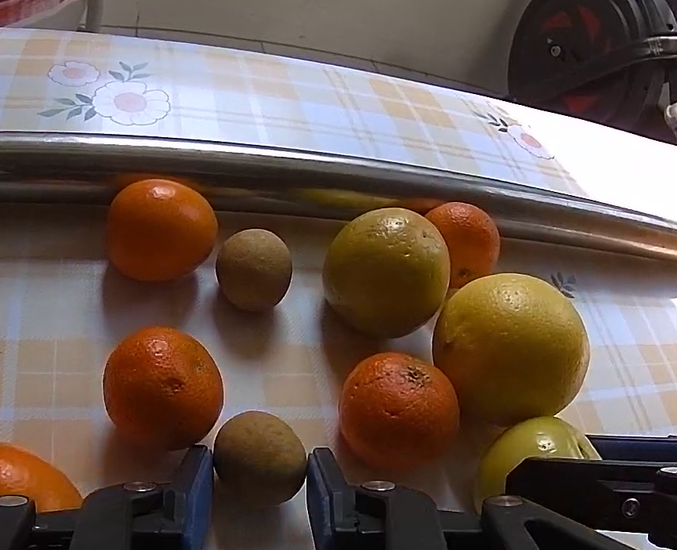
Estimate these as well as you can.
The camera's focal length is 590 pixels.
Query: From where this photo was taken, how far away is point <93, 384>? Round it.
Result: 17cm.
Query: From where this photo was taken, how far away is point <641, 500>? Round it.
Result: 12cm.
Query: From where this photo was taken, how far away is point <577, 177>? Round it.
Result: 39cm.
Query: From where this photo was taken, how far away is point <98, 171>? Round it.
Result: 20cm.
